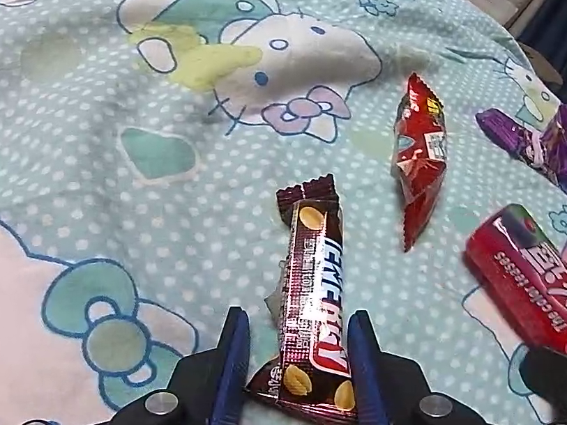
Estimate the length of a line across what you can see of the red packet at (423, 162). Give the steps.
True size ≈ 2.2 cm
Endpoints: (392, 162), (445, 162)
Size in pixels = 445 - 392 = 53 px
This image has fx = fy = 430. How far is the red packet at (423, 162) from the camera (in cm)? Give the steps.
Distance = focal length * true size / size in pixels = 430 * 2.2 / 53 = 17.8 cm
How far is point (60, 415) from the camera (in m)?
0.083
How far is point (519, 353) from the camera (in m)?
0.142
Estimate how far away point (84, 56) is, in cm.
15.1
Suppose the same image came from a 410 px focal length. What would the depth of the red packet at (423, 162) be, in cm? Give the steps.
Distance = focal length * true size / size in pixels = 410 * 2.2 / 53 = 17.0 cm
